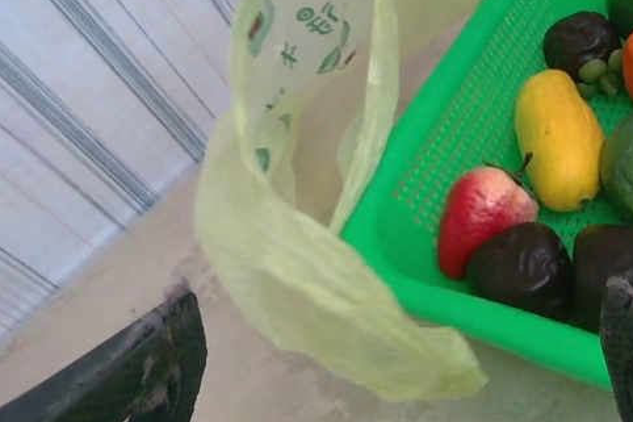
- If the gripper ignored the item closer to the image's top edge, which of the red fruit at [490, 201] or the yellow fruit at [557, 126] would it pick?
- The red fruit.
- With y measured upward from the image's bottom edge, which of the yellow fruit at [557, 126] or the red fruit at [490, 201] comes first when sorting by y ascending?
- The red fruit.
